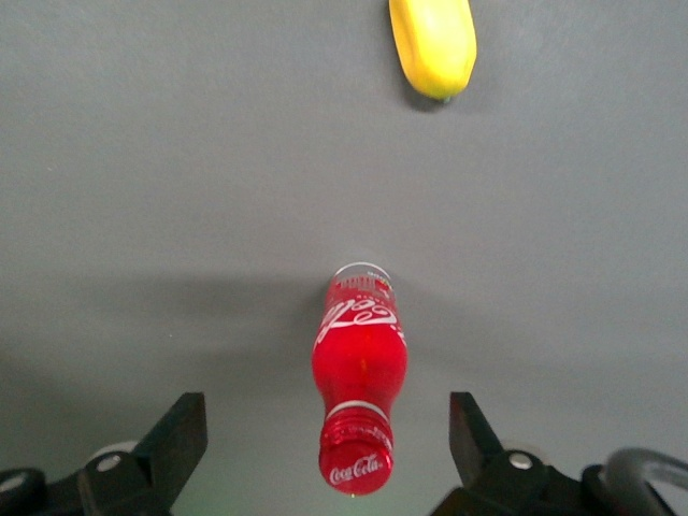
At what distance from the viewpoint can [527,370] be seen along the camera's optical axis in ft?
1.130

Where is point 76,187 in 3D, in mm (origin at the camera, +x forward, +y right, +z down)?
(311, -207, -54)

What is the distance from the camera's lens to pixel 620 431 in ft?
1.177

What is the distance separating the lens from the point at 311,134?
29.9cm

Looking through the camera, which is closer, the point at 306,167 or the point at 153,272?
the point at 306,167

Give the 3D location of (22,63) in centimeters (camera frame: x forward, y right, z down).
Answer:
(29.0, -23.1, -13.7)

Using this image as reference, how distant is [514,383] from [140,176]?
0.342 meters

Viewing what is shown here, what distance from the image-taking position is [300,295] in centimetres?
33.1

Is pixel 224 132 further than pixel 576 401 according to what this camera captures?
No

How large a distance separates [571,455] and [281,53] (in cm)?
40.9

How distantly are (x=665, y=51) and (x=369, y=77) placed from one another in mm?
204

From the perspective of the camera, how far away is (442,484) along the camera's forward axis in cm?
37.6

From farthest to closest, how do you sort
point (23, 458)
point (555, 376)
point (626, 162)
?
1. point (23, 458)
2. point (555, 376)
3. point (626, 162)

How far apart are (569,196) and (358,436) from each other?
0.827ft

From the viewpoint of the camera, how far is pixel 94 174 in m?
0.309

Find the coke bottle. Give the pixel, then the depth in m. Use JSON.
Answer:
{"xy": [360, 382], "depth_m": 0.184}

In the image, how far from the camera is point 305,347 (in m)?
0.342

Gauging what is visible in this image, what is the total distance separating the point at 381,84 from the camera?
0.952ft
